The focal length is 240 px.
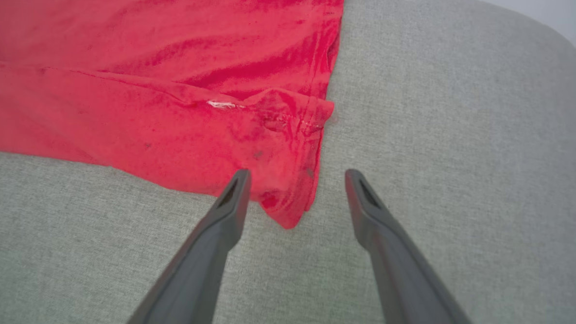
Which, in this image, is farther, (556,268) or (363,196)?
(556,268)

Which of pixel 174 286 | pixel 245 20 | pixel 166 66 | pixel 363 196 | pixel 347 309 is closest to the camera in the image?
pixel 174 286

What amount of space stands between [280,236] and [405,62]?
18.8 cm

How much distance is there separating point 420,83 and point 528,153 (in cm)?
10.9

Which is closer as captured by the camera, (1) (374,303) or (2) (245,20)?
(1) (374,303)

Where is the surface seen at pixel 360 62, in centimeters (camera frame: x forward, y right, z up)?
(20.8, 6.4, 8.8)

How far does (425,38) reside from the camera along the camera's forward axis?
0.229 meters

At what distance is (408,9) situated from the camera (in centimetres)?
24.8

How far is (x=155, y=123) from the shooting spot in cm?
16.3

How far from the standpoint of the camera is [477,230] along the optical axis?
0.546 feet

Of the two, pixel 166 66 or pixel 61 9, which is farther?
pixel 61 9

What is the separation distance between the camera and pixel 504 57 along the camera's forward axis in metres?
0.233

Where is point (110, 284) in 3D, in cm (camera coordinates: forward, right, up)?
(14.6, -11.1, -7.6)

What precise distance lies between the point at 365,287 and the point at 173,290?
130 millimetres

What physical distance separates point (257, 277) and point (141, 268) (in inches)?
2.87

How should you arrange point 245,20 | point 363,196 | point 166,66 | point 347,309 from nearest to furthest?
1. point 363,196
2. point 347,309
3. point 166,66
4. point 245,20

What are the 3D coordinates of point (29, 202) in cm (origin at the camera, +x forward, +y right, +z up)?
(15.6, -17.4, -2.7)

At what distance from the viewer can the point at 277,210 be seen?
152 millimetres

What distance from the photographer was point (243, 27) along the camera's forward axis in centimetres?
20.7

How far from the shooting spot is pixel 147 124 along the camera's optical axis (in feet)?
0.534

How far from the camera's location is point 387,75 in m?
0.205

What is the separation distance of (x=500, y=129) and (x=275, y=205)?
205mm

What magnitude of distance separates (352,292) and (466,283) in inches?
3.19
